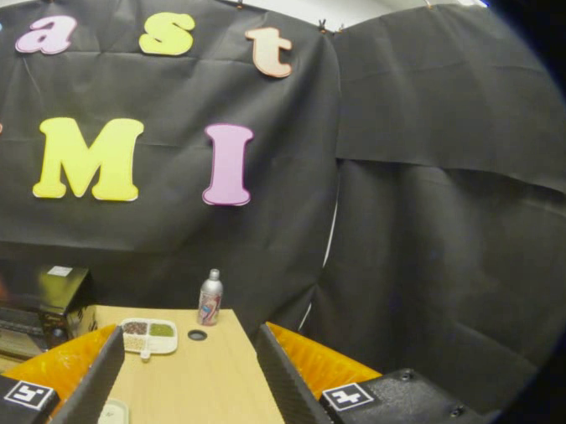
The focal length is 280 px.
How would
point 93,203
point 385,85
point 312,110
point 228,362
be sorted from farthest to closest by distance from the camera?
point 312,110 → point 385,85 → point 93,203 → point 228,362

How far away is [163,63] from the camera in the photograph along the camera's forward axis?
694mm

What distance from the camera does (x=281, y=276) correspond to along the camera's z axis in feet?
3.192

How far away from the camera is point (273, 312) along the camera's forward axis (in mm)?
991

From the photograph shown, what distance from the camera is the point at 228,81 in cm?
79.8

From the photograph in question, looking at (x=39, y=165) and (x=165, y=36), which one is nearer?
(x=39, y=165)

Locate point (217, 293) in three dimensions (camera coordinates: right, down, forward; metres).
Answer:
(-0.170, 0.256, 0.686)

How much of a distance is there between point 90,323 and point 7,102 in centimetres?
84.6

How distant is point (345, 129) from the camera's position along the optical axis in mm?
976

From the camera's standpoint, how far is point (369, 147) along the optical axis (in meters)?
0.875

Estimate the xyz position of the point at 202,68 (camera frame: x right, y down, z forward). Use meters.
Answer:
(-0.223, -0.560, 0.758)

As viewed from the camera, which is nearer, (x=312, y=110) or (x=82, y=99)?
(x=82, y=99)

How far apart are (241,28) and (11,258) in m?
1.276

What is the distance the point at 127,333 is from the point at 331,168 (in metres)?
0.923

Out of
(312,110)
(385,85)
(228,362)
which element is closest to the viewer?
(228,362)

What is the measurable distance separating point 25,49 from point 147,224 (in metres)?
0.889

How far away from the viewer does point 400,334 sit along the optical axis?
683mm

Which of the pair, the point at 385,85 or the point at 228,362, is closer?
the point at 228,362

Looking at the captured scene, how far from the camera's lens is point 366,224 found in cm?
88.9

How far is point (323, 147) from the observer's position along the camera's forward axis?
3.228 feet

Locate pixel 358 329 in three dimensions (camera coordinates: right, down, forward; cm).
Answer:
(29.6, 44.0, 82.4)

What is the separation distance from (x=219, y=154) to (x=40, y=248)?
26.88 inches

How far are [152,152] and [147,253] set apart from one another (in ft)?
1.190
